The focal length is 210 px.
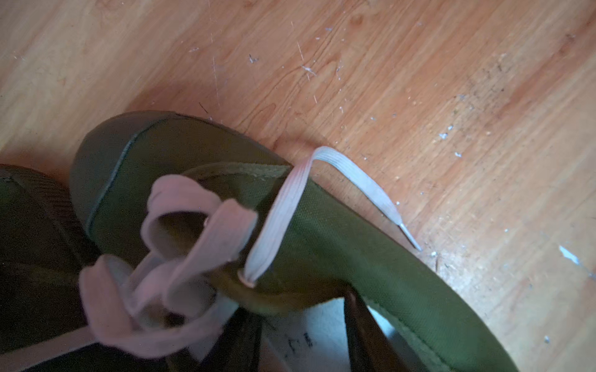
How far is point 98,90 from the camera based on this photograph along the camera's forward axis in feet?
0.57

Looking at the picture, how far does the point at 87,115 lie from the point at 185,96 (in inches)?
3.52

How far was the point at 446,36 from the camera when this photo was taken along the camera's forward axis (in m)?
0.14

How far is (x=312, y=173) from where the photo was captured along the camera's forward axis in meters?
0.15

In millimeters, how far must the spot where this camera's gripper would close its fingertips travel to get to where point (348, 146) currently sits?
93

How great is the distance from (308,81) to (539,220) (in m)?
0.17

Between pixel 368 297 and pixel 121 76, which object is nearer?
pixel 368 297

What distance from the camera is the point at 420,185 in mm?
137

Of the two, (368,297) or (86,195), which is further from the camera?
(86,195)

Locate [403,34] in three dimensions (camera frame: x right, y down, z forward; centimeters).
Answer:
(7.0, -9.4, 14.4)

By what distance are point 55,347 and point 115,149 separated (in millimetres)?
93

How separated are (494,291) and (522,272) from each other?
20 millimetres

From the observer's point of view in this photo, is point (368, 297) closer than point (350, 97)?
Yes

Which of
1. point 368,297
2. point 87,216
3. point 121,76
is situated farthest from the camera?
point 121,76

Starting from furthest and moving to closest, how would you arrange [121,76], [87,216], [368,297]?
1. [121,76]
2. [87,216]
3. [368,297]

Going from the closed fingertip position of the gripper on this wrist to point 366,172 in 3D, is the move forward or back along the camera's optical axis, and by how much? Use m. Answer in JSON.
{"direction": "forward", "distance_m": 0.046}

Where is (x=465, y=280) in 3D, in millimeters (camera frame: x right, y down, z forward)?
(102, 59, 130)

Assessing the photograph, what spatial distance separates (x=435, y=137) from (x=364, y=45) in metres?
0.08

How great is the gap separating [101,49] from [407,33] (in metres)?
0.24

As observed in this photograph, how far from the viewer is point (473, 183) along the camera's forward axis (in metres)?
0.13

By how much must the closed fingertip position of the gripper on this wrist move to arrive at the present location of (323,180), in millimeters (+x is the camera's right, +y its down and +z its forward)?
(15, -50, 50)

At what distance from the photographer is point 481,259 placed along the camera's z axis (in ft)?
0.43

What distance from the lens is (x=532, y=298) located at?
12.5cm

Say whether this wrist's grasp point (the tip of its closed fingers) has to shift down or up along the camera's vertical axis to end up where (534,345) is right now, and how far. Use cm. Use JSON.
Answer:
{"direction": "down", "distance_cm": 4.2}

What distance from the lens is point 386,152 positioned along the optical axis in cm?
14.1

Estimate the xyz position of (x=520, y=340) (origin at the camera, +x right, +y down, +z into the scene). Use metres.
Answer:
(0.131, 0.090, 0.125)

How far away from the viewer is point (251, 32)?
0.520 ft
